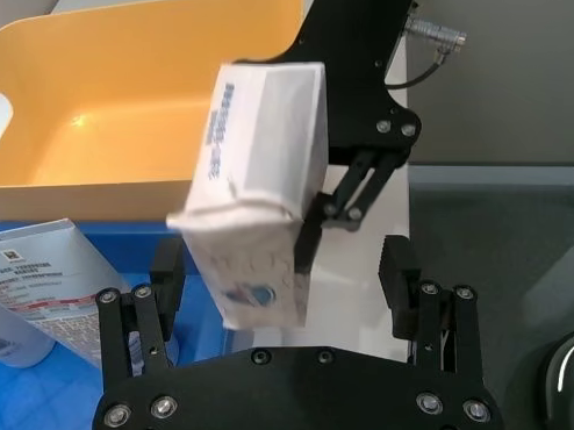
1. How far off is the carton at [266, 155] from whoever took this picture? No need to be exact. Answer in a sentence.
That's 121 mm.
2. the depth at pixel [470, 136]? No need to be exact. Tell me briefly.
1081 mm.
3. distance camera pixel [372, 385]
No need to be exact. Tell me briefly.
Maybe 109 mm.
